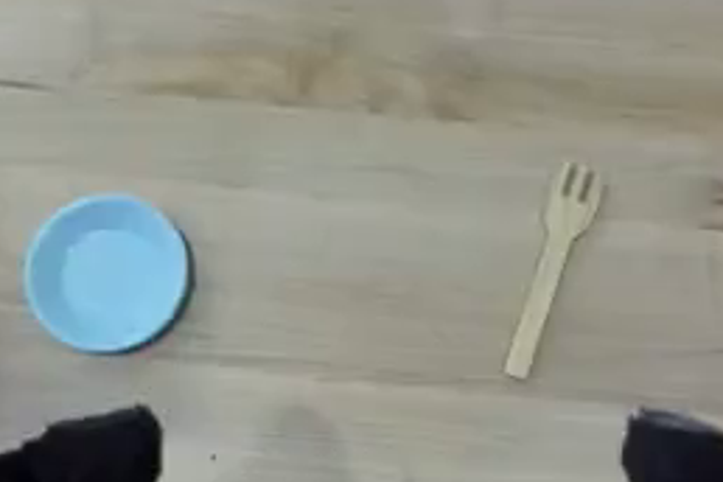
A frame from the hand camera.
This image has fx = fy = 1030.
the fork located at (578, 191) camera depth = 50.3 cm
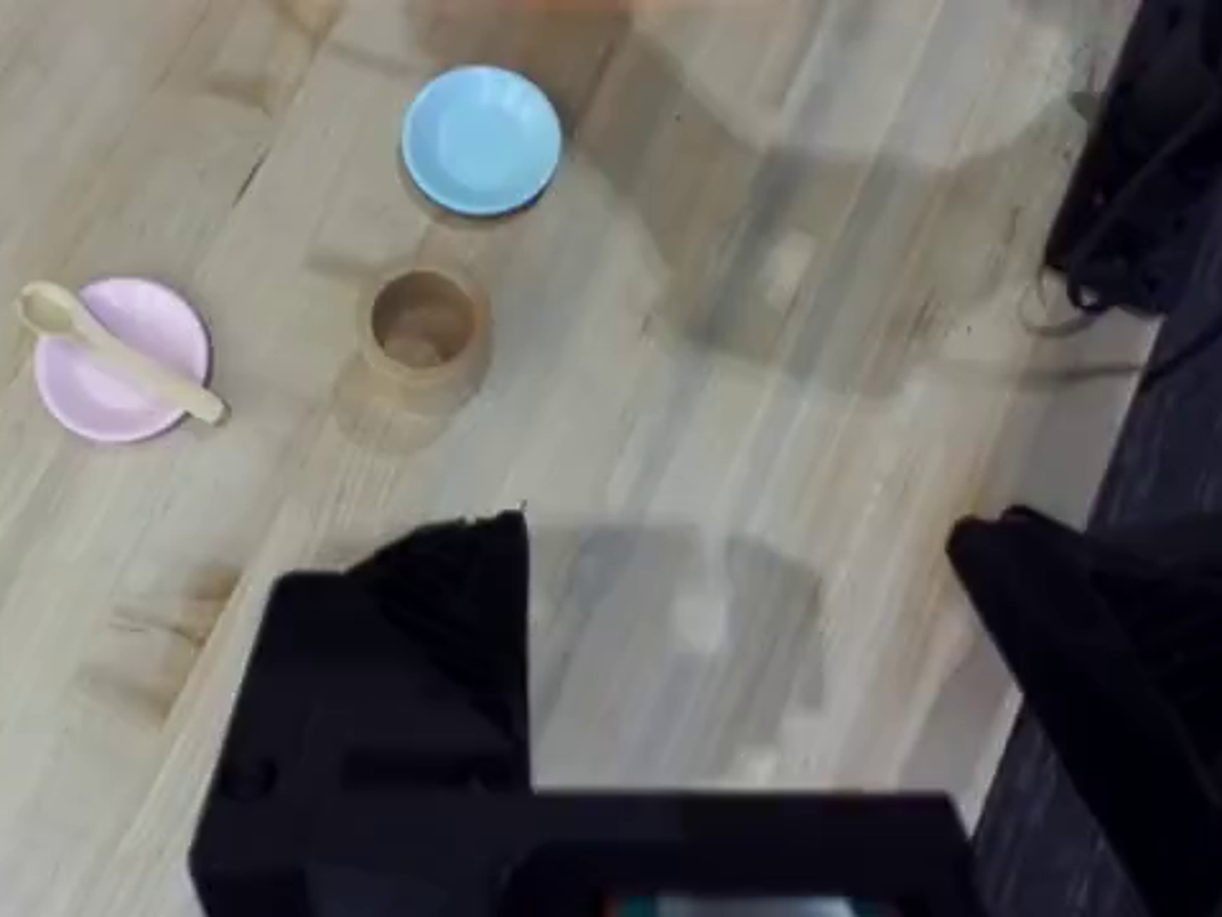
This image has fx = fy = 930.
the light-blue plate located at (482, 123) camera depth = 46.8 cm
